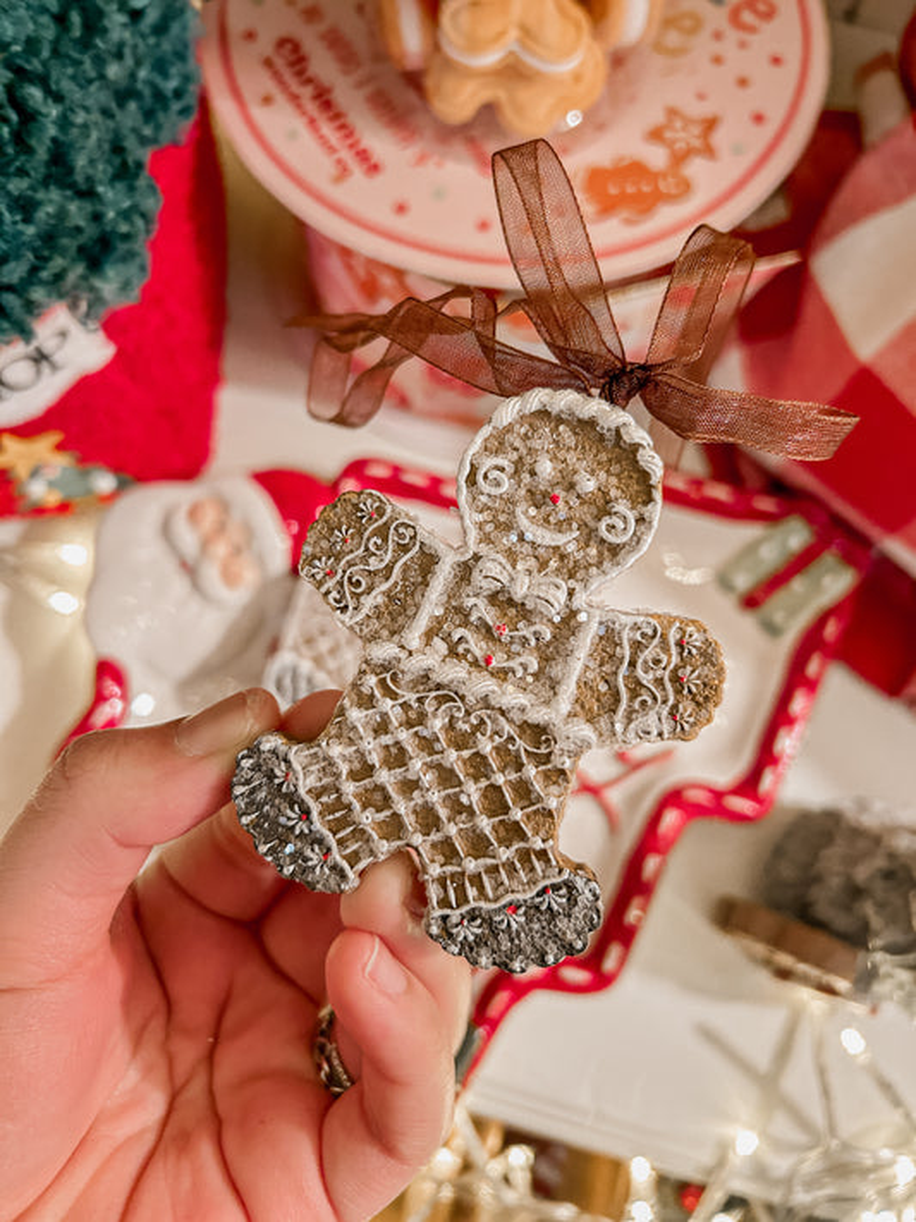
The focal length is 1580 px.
| the gingerbread man head seen at (561, 488) breadth | 0.034 metres |
| the ribbon tail seen at (746, 418) span across | 0.009 metres |
| the ribbon tail seen at (746, 418) tip-to-tip length | 0.035 metres |
| the gingerbread cookie shape seen at (487, 684) width across | 0.072 metres |
